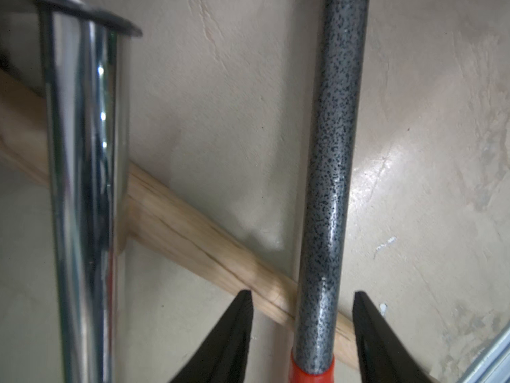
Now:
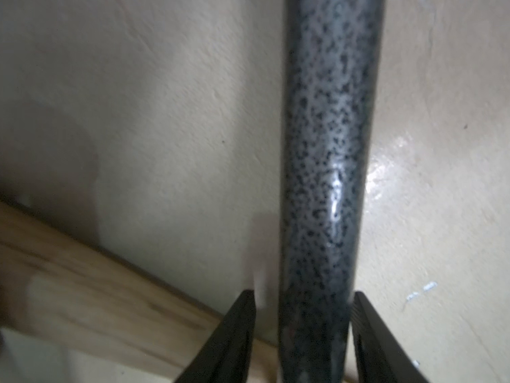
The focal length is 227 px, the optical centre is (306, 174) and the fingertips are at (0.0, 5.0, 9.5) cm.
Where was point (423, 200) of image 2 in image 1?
[385, 175]
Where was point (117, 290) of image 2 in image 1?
[189, 216]
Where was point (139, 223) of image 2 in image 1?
[199, 179]
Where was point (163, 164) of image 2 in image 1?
[222, 140]
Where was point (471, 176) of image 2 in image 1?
[414, 161]
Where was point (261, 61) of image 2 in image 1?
[290, 81]
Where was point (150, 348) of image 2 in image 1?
[212, 253]
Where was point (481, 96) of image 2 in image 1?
[416, 112]
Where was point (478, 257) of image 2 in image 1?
[422, 219]
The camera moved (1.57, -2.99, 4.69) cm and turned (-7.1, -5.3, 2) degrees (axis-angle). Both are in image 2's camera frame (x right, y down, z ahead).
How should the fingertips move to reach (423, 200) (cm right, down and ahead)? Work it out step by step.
Same point in image 1: (385, 175)
Lens distortion: small
With the camera's turn undone = (385, 175) rotated by (7.1, 5.3, -2) degrees = (410, 143)
Shift in y = 143 − 200 = -57 px
Pixels from centre = 143 − 174 = -31 px
Depth = (focal length × move down − pixels from centre × move ahead) / shift = (227 × (-2.99) − (-31) × 4.69) / (-57) = (-678.73 − (-145.39)) / (-57) = -533.34 / (-57) = 9.4 cm
Right of the camera = (x − centre x) × depth / focal length = (423 − 306) × 9.4 / 227 = 4.8 cm
Down from the camera = (y − centre y) × depth / focal length = (200 − 174) × 9.4 / 227 = 1.1 cm
Offset = (right, down, depth) − fingertips = (4.8, 1.1, 9.4) − (0.0, 5.0, 9.5) = (4.8, -3.9, -0.1) cm
Between the fingers? no
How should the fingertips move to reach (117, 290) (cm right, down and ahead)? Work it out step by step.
Same point in image 1: (189, 216)
Lens distortion: small
With the camera's turn undone = (189, 216) rotated by (7.1, 5.3, -2) degrees = (217, 190)
Shift in x = 217 − 117 = 100 px
Pixels from centre = 217 − 306 = -89 px
Depth = (focal length × move right − pixels from centre × move ahead) / shift = (227 × 1.57 − (-89) × 4.69) / 100 = (356.39 − (-417.41)) / 100 = 773.8 / 100 = 7.7 cm
Right of the camera ≈ -6.4 cm
Down from the camera ≈ 3.7 cm
Offset = (right, down, depth) − fingertips = (-6.4, 3.7, 7.7) − (0.0, 5.0, 9.5) = (-6.4, -1.3, -1.8) cm
Between the fingers? no
